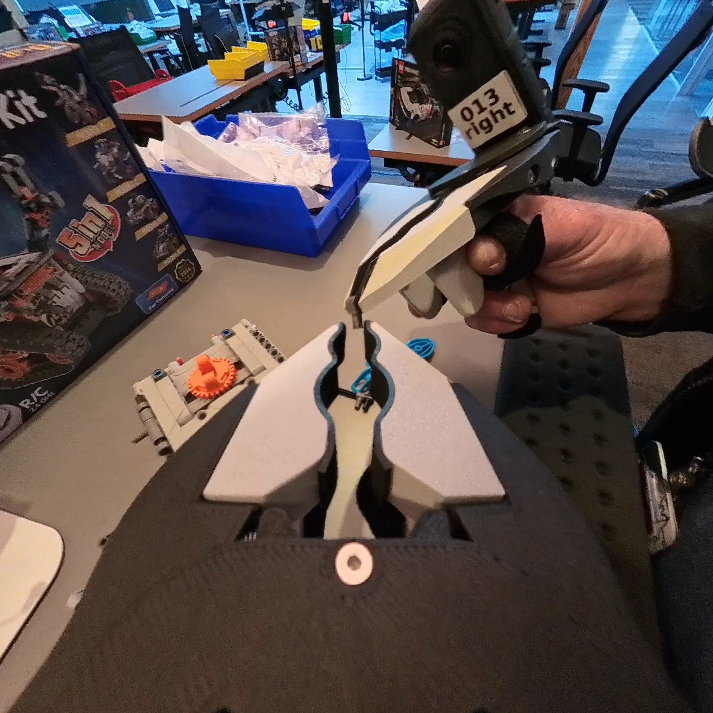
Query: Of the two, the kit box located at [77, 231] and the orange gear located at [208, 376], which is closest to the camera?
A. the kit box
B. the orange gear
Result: B. the orange gear
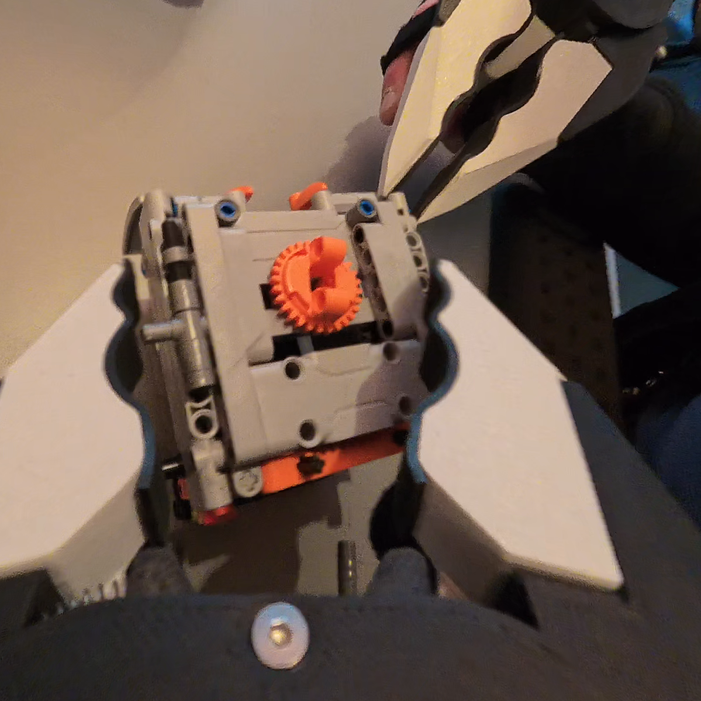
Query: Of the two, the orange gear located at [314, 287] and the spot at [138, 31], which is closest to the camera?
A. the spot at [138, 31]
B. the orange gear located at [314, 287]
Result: B. the orange gear located at [314, 287]
